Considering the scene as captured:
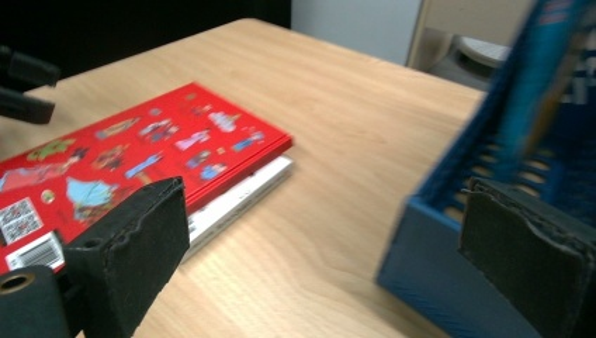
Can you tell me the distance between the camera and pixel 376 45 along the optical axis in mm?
1562

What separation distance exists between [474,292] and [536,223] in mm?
116

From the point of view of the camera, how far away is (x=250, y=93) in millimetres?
406

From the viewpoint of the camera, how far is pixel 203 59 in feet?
1.572

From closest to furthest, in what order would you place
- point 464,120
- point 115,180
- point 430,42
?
point 115,180, point 464,120, point 430,42

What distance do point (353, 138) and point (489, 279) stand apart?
26.8cm

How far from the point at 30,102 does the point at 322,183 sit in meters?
0.267

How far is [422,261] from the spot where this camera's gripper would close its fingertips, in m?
0.097

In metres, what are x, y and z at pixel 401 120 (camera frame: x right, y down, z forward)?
(0.125, -0.058, 0.364)

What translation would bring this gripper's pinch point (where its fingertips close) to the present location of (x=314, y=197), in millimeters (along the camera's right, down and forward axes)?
(7, 20, 162)

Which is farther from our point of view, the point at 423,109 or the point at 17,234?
the point at 423,109

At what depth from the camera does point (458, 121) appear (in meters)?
0.363

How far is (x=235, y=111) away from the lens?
32.7 centimetres

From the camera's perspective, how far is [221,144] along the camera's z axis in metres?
0.286

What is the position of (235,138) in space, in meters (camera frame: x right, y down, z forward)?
(-0.059, -0.029, 0.293)

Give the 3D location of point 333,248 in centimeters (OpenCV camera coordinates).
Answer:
(2.9, 6.2, 23.8)

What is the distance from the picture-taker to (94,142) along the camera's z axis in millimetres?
292

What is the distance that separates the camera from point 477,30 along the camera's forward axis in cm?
126.9

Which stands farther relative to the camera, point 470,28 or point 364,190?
point 470,28

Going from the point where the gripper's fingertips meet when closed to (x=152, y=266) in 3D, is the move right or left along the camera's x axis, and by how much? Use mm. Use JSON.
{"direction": "left", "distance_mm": 42}

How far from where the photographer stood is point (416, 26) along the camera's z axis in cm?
138.8

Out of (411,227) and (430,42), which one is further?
(430,42)

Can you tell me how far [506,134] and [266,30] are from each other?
0.519m

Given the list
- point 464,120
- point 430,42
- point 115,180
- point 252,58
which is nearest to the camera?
point 115,180

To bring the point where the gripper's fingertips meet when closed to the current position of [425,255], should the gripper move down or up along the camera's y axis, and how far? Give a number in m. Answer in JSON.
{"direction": "down", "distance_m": 0.041}

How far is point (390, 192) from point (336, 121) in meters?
0.117
